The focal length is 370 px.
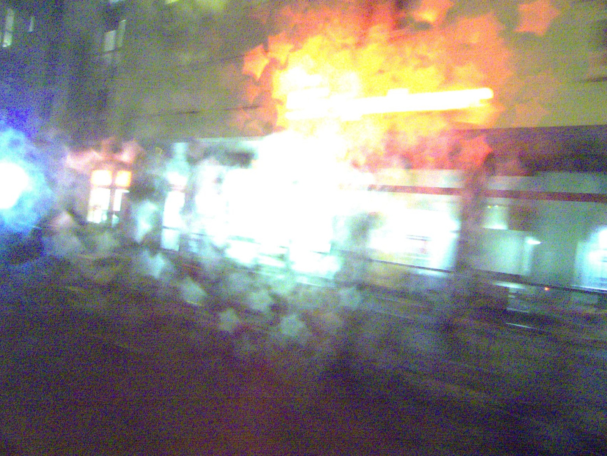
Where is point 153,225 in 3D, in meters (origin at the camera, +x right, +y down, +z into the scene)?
(-6.07, -0.11, 14.79)

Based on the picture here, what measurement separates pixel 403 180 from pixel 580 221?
3.36 m

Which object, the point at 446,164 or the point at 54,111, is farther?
the point at 54,111

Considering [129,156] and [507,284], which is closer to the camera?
[507,284]

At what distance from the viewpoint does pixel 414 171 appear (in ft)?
28.6

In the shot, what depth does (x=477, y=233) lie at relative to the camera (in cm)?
768

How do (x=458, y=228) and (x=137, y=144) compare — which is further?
(x=137, y=144)

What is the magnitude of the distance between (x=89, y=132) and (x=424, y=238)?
16.4m

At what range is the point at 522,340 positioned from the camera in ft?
22.4

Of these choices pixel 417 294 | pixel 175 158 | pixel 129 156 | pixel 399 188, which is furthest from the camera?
pixel 129 156

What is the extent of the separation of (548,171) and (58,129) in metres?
19.4

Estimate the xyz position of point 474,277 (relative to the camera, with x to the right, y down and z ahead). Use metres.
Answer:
(3.42, 0.96, 7.65)

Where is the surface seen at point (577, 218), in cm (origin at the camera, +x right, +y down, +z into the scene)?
(503, -16, 715)

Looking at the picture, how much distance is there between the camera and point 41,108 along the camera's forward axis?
722 inches

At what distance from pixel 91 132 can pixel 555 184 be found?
16.7m

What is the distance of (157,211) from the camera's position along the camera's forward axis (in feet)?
48.4

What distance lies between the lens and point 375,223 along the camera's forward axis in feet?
28.6

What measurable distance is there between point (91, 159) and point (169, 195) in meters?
5.51

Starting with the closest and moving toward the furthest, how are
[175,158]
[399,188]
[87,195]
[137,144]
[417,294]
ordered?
[417,294] → [399,188] → [137,144] → [175,158] → [87,195]

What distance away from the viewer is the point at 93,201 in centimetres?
1707

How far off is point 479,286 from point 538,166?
2.43 m

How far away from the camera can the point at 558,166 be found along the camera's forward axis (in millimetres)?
7059

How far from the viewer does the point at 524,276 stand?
7224mm
